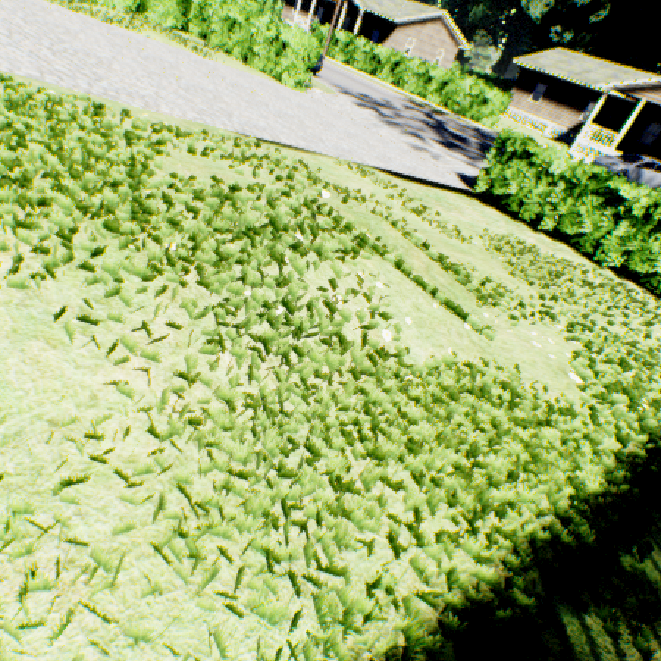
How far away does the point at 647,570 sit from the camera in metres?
2.85

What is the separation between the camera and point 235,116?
910cm

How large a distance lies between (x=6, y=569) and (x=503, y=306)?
214 inches

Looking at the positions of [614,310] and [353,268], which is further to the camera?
[614,310]

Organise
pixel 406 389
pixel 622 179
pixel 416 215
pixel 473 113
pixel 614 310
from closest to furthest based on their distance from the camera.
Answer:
pixel 406 389 → pixel 416 215 → pixel 614 310 → pixel 622 179 → pixel 473 113

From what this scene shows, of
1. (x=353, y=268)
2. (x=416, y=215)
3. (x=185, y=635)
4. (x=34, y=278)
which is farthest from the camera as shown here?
(x=416, y=215)

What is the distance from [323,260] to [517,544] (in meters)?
2.24

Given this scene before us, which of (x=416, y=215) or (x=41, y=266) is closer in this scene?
(x=41, y=266)

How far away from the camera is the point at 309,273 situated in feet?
11.5

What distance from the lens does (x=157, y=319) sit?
2501mm

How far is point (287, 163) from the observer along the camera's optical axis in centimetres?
659

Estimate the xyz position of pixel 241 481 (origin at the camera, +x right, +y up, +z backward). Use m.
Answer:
(-0.40, -0.66, -2.06)

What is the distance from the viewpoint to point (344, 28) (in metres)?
53.4

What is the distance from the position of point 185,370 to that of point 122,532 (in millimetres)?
881

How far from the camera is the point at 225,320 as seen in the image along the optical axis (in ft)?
9.07

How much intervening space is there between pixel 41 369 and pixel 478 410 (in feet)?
9.24

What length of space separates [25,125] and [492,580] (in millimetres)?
4373

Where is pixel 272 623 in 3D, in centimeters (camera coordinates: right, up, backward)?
(-22, -105, -173)

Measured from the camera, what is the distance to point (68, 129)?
12.5 ft

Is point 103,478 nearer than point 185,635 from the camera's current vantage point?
No

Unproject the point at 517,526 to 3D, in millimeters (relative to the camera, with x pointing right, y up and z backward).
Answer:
(962, -1018, -2602)

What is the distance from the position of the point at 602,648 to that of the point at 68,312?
115 inches

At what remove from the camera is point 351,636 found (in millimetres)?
1817
